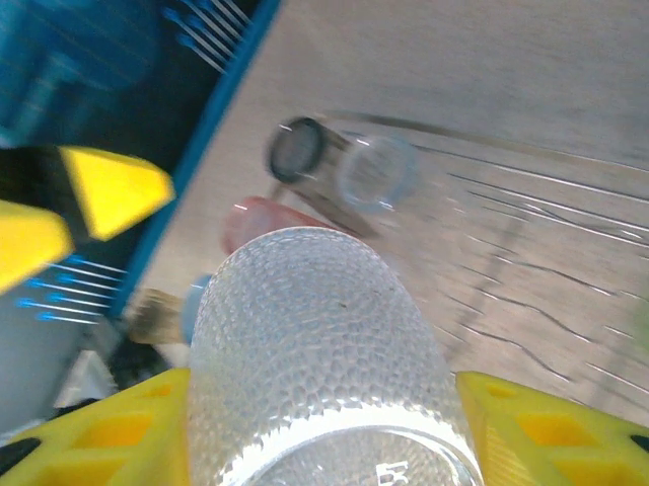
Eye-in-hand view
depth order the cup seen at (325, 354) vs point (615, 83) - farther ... point (615, 83)
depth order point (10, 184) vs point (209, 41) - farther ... point (209, 41)
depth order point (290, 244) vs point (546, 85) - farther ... point (546, 85)
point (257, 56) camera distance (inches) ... 28.0
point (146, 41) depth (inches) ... 25.5
